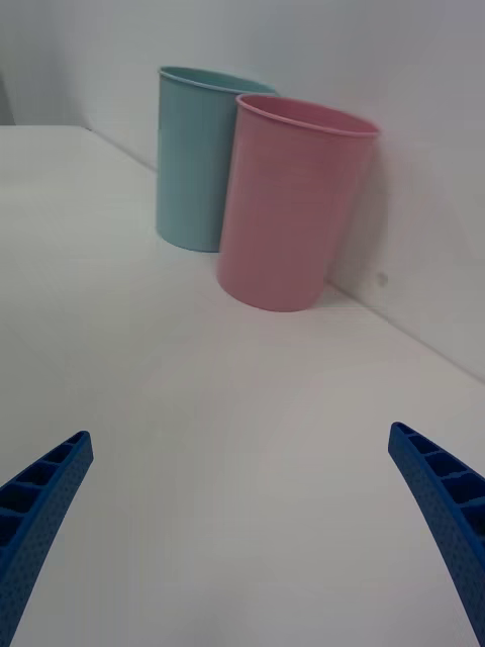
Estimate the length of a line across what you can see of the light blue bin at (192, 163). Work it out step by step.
Real size ~ 26.7 cm
Edges: (176, 245), (220, 73)
Size in pixels = sqrt((220 - 176)**2 + (245 - 73)**2) = 178 px
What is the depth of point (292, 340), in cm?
47.2
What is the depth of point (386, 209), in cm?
49.2
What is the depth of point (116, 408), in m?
0.352
